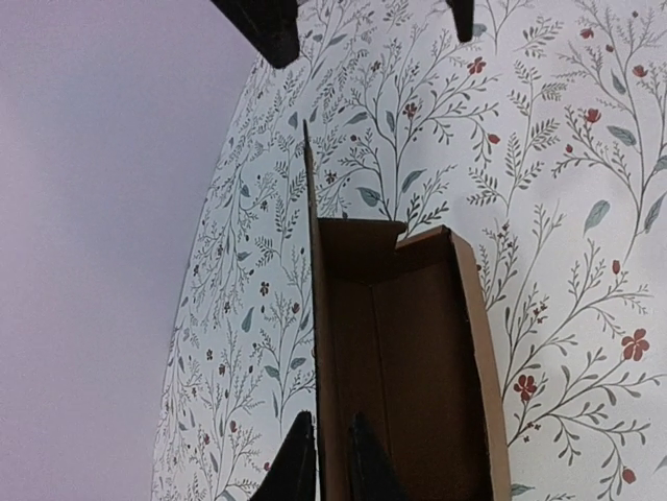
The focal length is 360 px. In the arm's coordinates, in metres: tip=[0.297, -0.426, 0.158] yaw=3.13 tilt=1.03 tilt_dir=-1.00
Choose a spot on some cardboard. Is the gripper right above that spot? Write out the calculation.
Cardboard: pixel (403, 349)
Where the gripper would land: (477, 395)
Error right in the image ≈ -0.061 m
Error up in the image ≈ 0.033 m
Image right, in the arm's axes = (cos(yaw), sin(yaw)) = (cos(3.13), sin(3.13)) = (-1.000, 0.012)
Image up, in the arm's axes = (-sin(yaw), cos(yaw)) = (-0.012, -1.000)
Move = error right × image right + error up × image up = -0.061 × (-1.000, 0.012) + 0.033 × (-0.012, -1.000) = (0.061, -0.034) m
New position = tip + move = (0.297, -0.426) + (0.061, -0.034) = (0.358, -0.460) m
Length of the move = √(0.061² + (-0.034)²) = 0.070 m
Lined up (within 0.02 m)? 0.070 ≥ 0.02, so no
